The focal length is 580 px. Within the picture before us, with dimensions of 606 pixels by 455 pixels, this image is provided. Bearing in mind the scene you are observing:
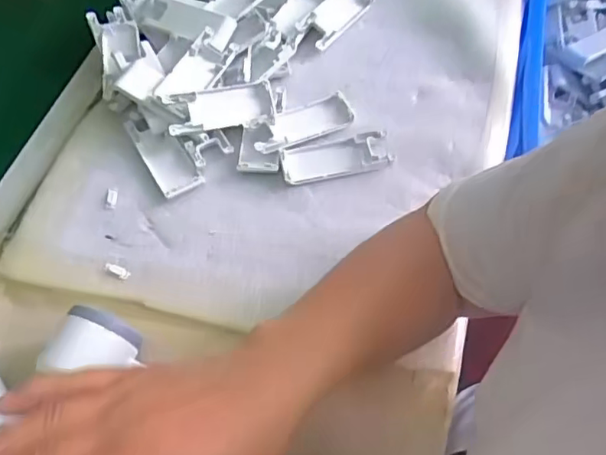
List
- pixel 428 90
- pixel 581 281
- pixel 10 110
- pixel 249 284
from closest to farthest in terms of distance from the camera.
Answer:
pixel 581 281 < pixel 249 284 < pixel 428 90 < pixel 10 110

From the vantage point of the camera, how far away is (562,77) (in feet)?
2.632

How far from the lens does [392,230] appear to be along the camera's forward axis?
0.399 metres

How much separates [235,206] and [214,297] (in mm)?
92

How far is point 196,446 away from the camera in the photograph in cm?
24.9

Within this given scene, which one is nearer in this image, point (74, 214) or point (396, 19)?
point (74, 214)

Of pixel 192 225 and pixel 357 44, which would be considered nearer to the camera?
pixel 192 225

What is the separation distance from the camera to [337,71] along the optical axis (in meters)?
0.600

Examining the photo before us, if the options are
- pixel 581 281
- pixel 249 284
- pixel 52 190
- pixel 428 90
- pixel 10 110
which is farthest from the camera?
pixel 10 110

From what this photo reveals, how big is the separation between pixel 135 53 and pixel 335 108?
21.1 centimetres

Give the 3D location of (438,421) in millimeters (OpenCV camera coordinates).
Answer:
(99, 142, 420)

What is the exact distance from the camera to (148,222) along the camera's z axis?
52.0cm

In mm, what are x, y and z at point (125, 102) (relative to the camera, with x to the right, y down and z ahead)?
(-172, -121, 564)

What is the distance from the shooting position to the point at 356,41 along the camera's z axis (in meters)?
0.632

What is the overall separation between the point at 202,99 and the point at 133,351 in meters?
0.243

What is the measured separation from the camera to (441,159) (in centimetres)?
53.2

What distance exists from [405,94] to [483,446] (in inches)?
15.13

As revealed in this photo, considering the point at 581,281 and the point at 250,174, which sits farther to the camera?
the point at 250,174

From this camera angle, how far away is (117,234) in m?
0.517

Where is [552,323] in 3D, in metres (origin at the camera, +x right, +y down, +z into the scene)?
(0.122, 0.047, 0.278)

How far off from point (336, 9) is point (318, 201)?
0.830ft

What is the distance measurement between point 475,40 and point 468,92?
0.069m

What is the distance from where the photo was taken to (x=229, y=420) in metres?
0.260
